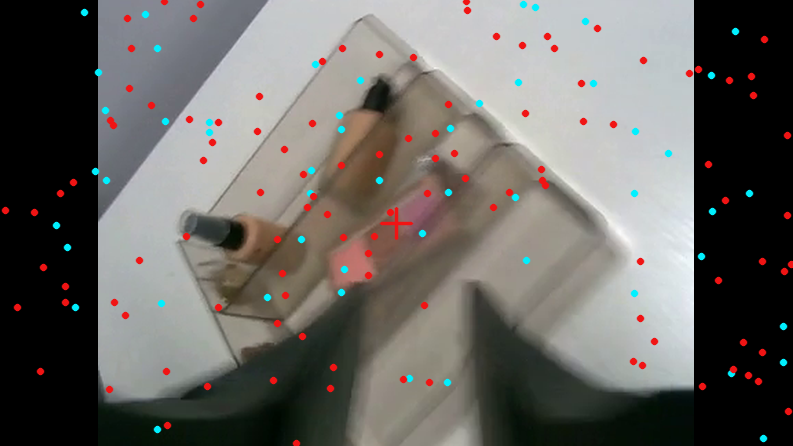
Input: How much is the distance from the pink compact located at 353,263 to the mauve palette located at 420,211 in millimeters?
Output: 66 mm
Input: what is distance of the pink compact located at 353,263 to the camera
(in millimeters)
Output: 408 mm
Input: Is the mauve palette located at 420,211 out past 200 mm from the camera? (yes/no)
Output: yes
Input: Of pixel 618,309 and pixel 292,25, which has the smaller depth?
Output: pixel 618,309
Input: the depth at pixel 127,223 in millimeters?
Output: 605 mm
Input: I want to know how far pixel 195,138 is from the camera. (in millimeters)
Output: 574 mm
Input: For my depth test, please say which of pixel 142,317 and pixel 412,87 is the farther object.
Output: pixel 142,317
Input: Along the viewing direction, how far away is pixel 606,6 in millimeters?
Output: 348 mm
